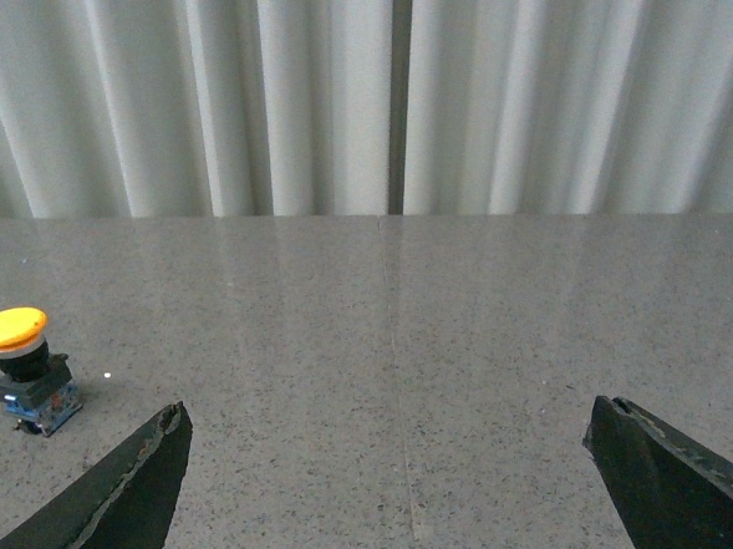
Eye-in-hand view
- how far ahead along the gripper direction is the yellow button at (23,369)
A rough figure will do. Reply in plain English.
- Moving straight along its axis, the tool tip reaches the level of the yellow button at (23,369) after 16 cm.
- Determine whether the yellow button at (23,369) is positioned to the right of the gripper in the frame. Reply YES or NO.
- NO
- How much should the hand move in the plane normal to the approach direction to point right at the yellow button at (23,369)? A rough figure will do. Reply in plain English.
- The sideways and vertical offset from the gripper's axis to the yellow button at (23,369) is 19 cm left and 11 cm down.
